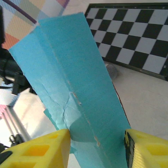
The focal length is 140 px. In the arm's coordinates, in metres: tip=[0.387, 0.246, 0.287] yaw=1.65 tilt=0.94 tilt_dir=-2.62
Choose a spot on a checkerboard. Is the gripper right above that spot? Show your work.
Checkerboard: pixel (148, 31)
Where the gripper would land: (96, 136)
Gap right in the image ≈ 0.026 m
Gap up in the image ≈ 0.247 m
Image right, in the arm's axes = (cos(yaw), sin(yaw)) = (cos(1.65), sin(1.65)) = (-0.079, 0.997)
Image up, in the arm's axes = (-sin(yaw), cos(yaw)) = (-0.997, -0.079)
Move = gap right * image right + gap up * image up = 0.026 * (-0.079, 0.997) + 0.247 * (-0.997, -0.079) = (-0.248, 0.006) m
New position = tip + move = (0.387, 0.246) + (-0.248, 0.006) = (0.139, 0.252) m
Length of the move = sqrt((-0.248)^2 + 0.006^2) = 0.248 m
Lined up (within 0.02 m)? 0.248 >= 0.02, so no
